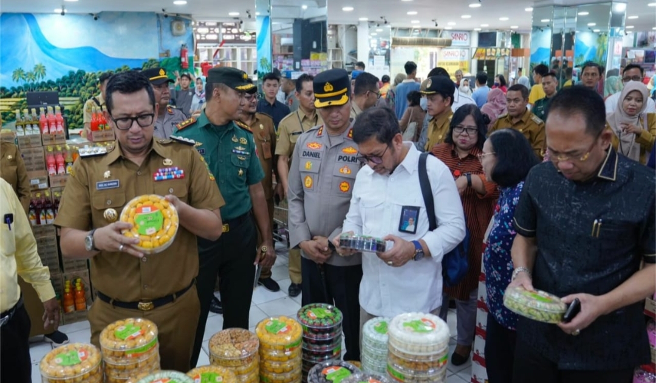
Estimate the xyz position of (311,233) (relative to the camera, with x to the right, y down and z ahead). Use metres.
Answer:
(-0.09, 0.23, 2.63)

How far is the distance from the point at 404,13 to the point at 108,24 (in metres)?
7.64

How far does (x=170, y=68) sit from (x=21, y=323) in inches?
446

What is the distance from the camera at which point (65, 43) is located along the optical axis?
439 inches

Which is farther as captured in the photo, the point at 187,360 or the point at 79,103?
the point at 79,103

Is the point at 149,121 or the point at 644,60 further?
the point at 644,60

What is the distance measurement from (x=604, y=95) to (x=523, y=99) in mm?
6661

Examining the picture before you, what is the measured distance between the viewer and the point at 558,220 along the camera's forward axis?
162 cm

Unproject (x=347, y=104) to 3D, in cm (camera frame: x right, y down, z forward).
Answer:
(10, -46, 260)

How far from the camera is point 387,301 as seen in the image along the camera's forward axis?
214cm

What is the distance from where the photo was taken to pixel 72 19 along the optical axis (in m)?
11.1

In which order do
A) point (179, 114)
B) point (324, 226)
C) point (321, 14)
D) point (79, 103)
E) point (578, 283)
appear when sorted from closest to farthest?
point (578, 283), point (324, 226), point (179, 114), point (321, 14), point (79, 103)

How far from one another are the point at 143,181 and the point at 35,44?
11.2m

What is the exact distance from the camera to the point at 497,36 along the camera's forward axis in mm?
19828

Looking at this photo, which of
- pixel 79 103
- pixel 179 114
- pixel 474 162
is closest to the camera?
pixel 474 162

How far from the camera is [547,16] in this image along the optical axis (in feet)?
36.8

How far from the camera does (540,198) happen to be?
1.69 meters

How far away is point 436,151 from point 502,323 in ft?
4.56

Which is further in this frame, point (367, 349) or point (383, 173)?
point (383, 173)

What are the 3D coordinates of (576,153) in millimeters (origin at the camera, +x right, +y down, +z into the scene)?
(759, -116, 1483)

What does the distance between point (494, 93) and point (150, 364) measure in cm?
575

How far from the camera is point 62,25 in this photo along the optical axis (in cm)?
1109

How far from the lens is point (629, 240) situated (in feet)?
4.99
